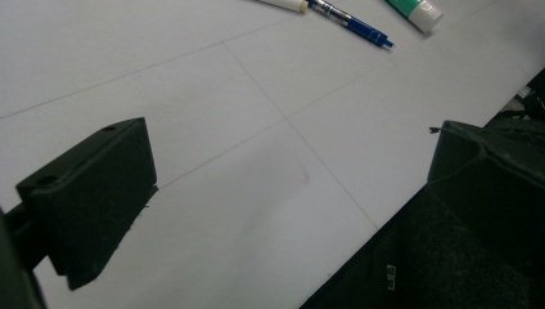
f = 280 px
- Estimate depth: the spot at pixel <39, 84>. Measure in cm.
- About 19.0cm.
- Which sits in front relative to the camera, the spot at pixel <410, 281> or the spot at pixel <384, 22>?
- The spot at pixel <410, 281>.
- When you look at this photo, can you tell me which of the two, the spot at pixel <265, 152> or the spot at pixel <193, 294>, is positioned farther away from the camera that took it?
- The spot at pixel <265, 152>.
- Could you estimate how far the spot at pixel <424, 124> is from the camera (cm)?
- About 25.7cm.
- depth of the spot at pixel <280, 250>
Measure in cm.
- About 17.6cm.
